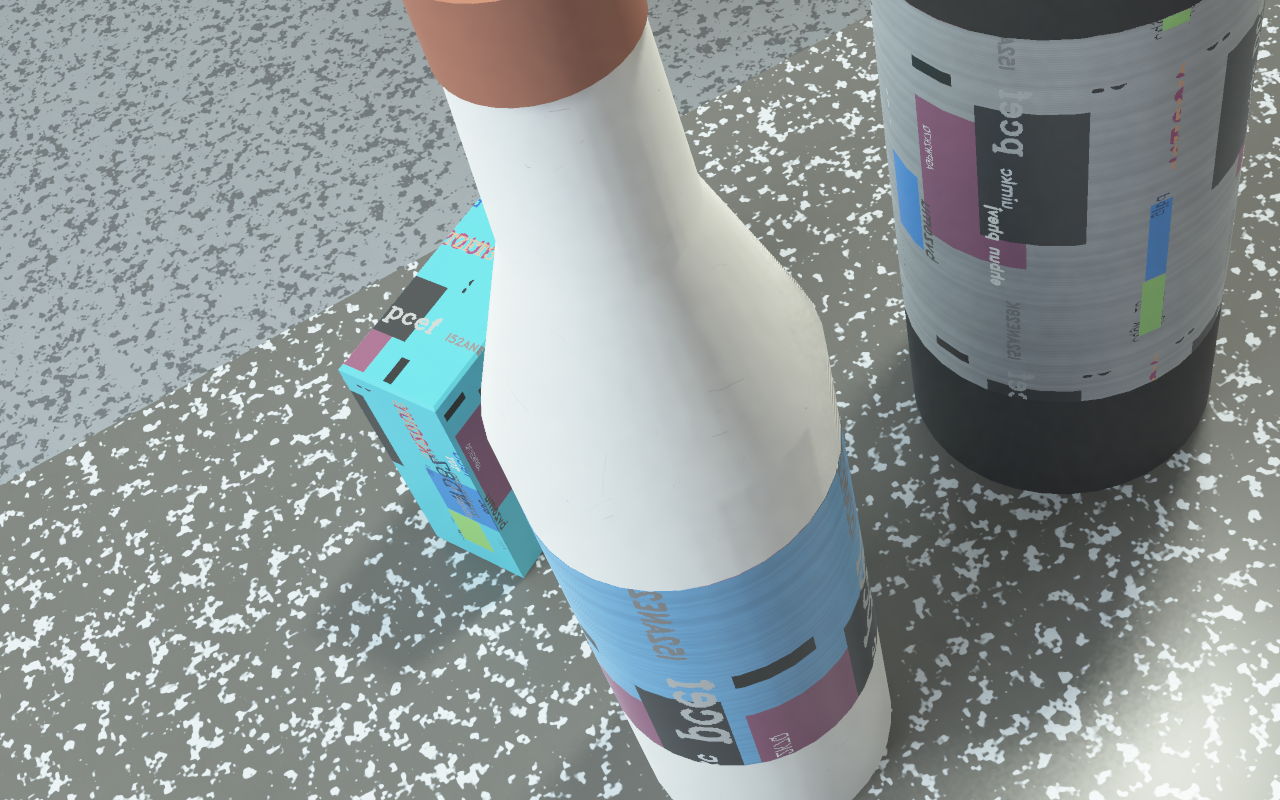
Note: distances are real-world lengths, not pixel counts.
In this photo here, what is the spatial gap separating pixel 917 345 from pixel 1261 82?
15.7 cm

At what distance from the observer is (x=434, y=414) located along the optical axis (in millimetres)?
353

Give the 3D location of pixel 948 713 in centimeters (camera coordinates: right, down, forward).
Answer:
(7.2, 7.3, 36.7)

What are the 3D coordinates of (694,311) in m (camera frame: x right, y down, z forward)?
(0.008, -0.013, 0.232)

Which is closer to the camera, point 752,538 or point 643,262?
point 643,262

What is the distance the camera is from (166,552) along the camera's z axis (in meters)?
0.442

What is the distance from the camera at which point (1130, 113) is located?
0.290 m

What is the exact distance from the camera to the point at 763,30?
6.161 feet

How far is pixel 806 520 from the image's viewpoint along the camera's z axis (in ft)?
0.883

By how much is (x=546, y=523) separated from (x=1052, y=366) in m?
0.142

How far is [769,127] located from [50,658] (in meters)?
0.262

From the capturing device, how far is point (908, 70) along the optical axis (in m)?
0.305

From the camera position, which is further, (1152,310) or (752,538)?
(1152,310)

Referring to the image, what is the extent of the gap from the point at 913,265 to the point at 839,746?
0.109 metres

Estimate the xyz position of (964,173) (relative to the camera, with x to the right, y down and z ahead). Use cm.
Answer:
(6.5, -4.5, 31.4)

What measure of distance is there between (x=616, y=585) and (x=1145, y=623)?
0.159 metres

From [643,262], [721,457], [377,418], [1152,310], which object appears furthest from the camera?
[377,418]

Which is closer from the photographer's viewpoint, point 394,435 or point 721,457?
point 721,457

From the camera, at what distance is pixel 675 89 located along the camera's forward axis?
72.80 inches

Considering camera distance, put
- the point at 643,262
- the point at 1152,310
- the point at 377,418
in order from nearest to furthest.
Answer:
the point at 643,262 < the point at 1152,310 < the point at 377,418

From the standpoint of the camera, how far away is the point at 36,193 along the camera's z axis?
197.8 centimetres

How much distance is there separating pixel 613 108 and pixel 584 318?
3.7 cm

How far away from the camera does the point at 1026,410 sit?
14.52 inches
